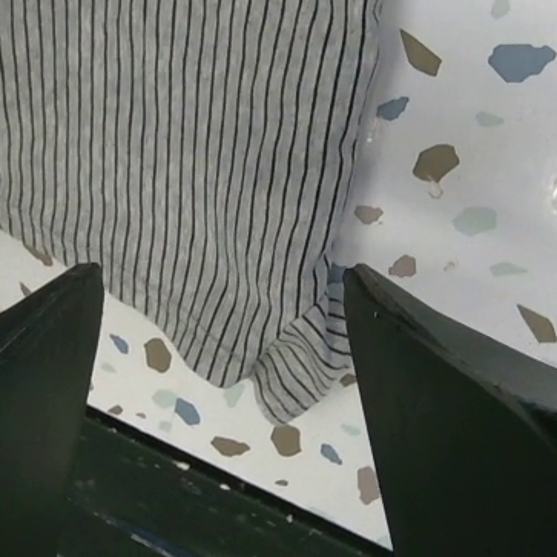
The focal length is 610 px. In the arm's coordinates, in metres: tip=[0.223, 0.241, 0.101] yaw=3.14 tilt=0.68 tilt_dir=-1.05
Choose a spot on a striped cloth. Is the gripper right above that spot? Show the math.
Striped cloth: at (163, 80)
Spot straight below the gripper: (302, 196)
Offset right in the picture ≈ -0.060 m
Offset up in the picture ≈ 0.038 m
Picture right, in the arm's axes = (cos(yaw), sin(yaw)) = (cos(3.14), sin(3.14)) = (-1.000, 0.002)
Picture up, in the arm's axes = (-sin(yaw), cos(yaw)) = (-0.002, -1.000)
Move = offset right × picture right + offset up × picture up = -0.060 × (-1.000, 0.002) + 0.038 × (-0.002, -1.000) = (0.060, -0.038) m
New position = tip + move = (0.223, 0.241) + (0.060, -0.038) = (0.283, 0.203) m
Distance to move = √(0.060² + (-0.038)²) = 0.071 m
Lined up (within 0.02 m)? 0.071 ≥ 0.02, so no
